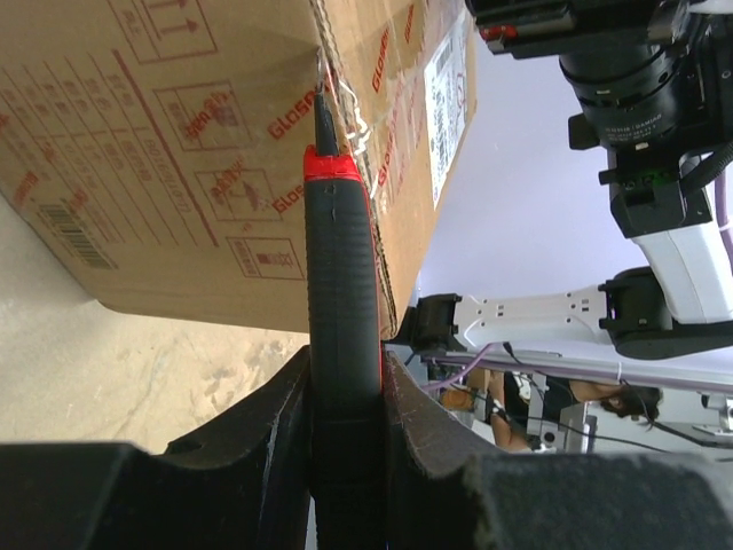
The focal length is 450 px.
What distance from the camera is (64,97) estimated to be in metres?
0.156

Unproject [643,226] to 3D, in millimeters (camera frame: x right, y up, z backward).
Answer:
(195, 38, -321)

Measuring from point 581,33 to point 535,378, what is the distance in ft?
3.030

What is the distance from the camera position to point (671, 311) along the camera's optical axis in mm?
454

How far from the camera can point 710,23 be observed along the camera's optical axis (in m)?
0.228

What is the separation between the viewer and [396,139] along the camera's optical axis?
0.559 feet

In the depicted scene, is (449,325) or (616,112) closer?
(616,112)

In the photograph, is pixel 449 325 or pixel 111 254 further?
pixel 449 325

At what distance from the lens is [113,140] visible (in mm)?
163

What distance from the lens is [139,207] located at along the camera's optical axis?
185mm

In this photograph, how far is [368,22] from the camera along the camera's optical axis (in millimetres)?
136

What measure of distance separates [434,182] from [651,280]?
0.381m

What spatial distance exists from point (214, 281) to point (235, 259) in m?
0.022

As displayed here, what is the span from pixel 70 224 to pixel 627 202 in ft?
1.103

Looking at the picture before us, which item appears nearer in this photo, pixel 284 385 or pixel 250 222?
pixel 284 385

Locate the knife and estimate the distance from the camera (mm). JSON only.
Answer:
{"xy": [340, 285], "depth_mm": 108}

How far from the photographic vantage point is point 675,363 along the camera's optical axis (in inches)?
34.34

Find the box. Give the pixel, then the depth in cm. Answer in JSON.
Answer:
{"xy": [172, 148], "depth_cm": 15.7}

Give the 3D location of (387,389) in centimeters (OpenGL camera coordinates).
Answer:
(0.3, -2.5, -10.3)
